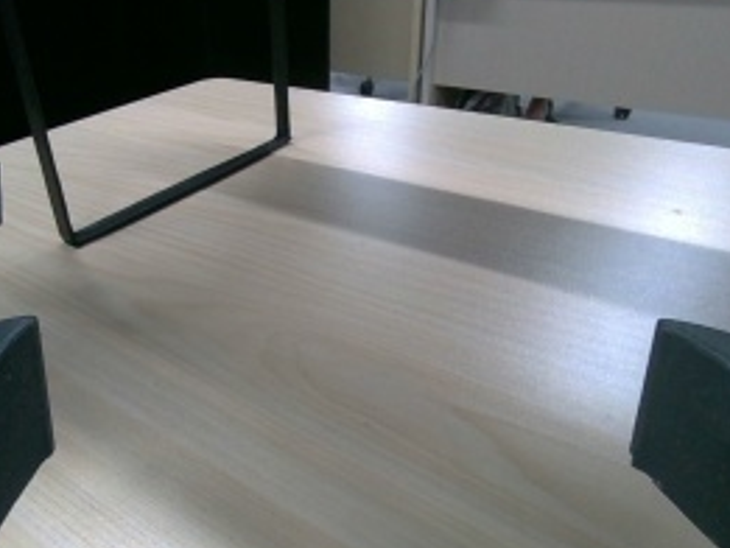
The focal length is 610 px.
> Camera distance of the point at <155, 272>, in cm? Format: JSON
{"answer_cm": 29.8}
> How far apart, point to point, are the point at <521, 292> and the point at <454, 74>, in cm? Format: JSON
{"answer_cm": 159.9}
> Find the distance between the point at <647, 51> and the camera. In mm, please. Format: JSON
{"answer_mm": 1512}
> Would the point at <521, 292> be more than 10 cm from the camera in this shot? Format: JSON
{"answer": true}
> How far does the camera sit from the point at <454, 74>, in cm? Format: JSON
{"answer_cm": 177.4}
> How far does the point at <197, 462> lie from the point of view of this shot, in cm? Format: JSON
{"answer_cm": 19.6}
